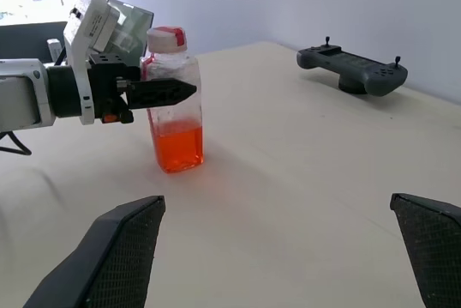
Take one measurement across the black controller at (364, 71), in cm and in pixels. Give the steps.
True size ≈ 21.0 cm
Endpoints: (297, 53), (403, 83)
Size in the image = √((403 − 297)² + (83 − 53)²) = 110 px
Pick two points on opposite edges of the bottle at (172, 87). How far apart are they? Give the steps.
True size ≈ 16.2 cm
Endpoints: (162, 26), (186, 169)
Size in the image = √((186 − 162)² + (169 − 26)²) = 145 px
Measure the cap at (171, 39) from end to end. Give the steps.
True size ≈ 3.8 cm
Endpoints: (147, 39), (185, 39)
Size in the image = 185 − 147 = 38 px
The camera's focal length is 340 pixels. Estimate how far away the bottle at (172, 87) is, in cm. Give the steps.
Depth = focal length × true size / size in the image = 340 × 16.2 / 145 = 38.0 cm
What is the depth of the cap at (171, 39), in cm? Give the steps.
Depth = focal length × true size / size in the image = 340 × 3.8 / 38 = 34.0 cm
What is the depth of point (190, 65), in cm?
34.8
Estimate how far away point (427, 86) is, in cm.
64.4
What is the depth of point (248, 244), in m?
0.324
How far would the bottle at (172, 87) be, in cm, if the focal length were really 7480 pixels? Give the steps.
Depth = focal length × true size / size in the image = 7480 × 16.2 / 145 = 835.7 cm
